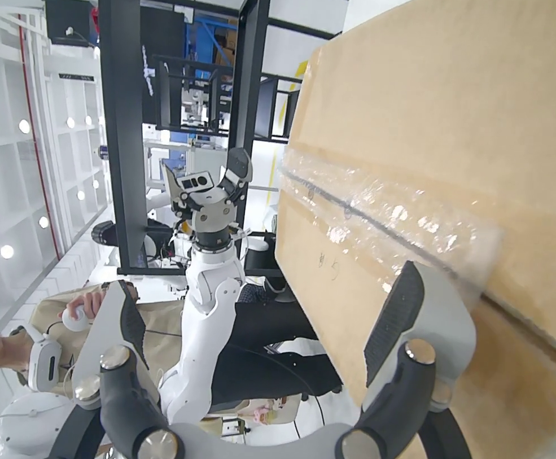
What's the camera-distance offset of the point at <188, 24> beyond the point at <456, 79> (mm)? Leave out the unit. 2707
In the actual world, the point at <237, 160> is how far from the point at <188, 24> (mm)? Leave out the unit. 3243
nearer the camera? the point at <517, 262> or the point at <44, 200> point at <517, 262>
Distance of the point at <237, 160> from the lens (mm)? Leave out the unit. 420
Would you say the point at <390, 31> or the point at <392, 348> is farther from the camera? point at <390, 31>
